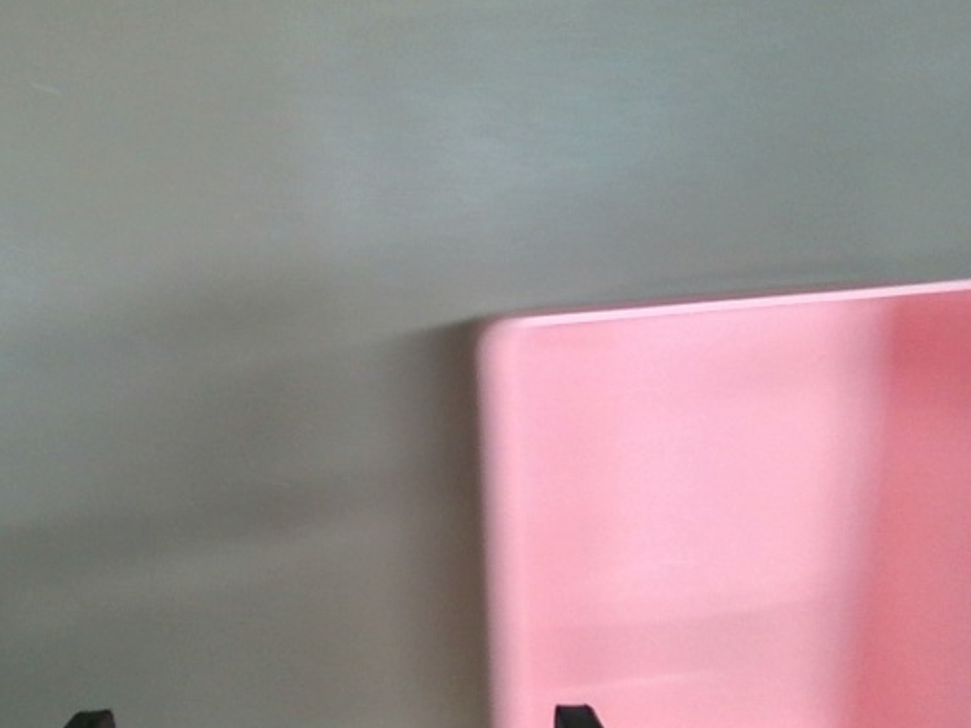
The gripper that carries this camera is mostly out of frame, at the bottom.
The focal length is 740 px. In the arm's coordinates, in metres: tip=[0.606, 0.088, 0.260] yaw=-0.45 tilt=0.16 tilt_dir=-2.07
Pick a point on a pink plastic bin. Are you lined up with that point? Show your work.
Pink plastic bin: at (740, 489)
Spot straight below the gripper: (365, 431)
Error right in the picture ~ 0.217 m
Error up in the picture ~ -0.038 m
Picture right, in the arm's axes = (cos(yaw), sin(yaw)) = (cos(-0.45), sin(-0.45)) = (0.900, -0.435)
Picture up, in the arm's axes = (-sin(yaw), cos(yaw)) = (0.435, 0.900)
Move = error right * picture right + error up * picture up = 0.217 * (0.900, -0.435) + (-0.038) * (0.435, 0.900) = (0.179, -0.129) m
Goal = tip + move = (0.606, 0.088) + (0.179, -0.129) = (0.785, -0.041) m
Distance to move = sqrt(0.179**2 + (-0.129)**2) = 0.221 m
Lined up (within 0.02 m)? 0.221 >= 0.02, so no
